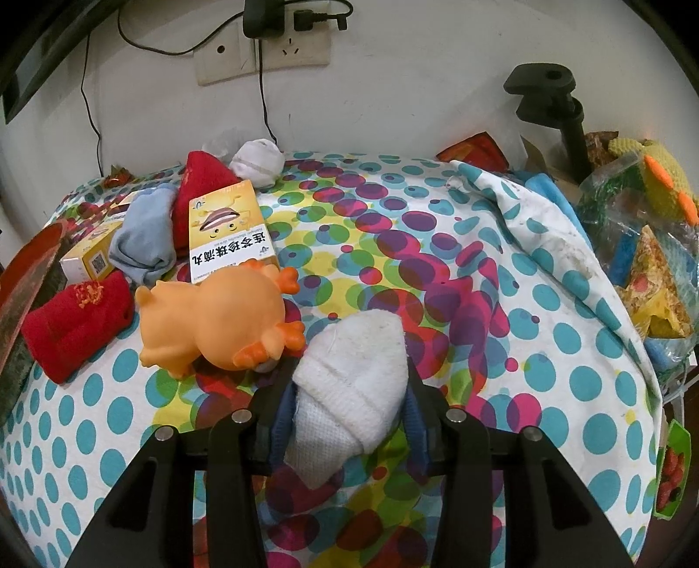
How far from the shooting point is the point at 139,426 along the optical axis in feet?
0.330

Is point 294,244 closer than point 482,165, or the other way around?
point 294,244

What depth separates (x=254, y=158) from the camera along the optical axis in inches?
8.40

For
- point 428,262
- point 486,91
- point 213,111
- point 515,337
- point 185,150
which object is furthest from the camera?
point 185,150

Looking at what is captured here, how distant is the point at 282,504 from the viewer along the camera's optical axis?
3.36 inches

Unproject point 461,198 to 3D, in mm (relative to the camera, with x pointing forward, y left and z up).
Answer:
(226, -107, 93)

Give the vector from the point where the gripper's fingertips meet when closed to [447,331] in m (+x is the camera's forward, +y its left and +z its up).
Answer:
(0.008, -0.052, 0.018)

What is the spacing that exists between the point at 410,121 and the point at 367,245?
189 mm

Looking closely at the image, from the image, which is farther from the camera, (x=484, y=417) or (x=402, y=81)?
(x=402, y=81)

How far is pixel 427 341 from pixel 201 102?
373mm

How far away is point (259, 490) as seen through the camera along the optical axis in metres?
0.089

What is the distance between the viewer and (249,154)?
0.212 meters

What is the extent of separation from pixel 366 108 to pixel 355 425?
30.6 cm

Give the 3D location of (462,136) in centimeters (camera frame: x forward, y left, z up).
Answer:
(25.7, -13.5, 19.0)

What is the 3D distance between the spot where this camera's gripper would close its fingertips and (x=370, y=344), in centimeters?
3.9

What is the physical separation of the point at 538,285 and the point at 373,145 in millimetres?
240

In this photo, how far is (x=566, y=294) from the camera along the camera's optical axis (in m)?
0.150

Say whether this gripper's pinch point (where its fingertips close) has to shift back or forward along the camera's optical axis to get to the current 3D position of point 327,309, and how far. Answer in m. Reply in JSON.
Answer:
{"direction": "forward", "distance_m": 0.021}

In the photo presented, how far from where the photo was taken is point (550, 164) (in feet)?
0.822

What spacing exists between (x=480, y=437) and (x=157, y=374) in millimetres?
158

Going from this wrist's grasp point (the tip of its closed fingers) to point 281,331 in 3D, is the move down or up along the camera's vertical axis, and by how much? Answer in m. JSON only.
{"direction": "up", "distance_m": 0.022}

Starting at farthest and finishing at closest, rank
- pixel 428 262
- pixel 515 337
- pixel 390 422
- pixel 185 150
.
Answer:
pixel 185 150, pixel 428 262, pixel 515 337, pixel 390 422

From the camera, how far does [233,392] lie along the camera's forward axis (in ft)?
0.389

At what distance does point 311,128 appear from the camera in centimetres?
27.4

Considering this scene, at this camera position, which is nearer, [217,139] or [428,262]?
[428,262]

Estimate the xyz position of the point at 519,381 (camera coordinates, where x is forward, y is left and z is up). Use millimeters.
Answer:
(118, -92, -45)

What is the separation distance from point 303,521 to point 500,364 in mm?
124
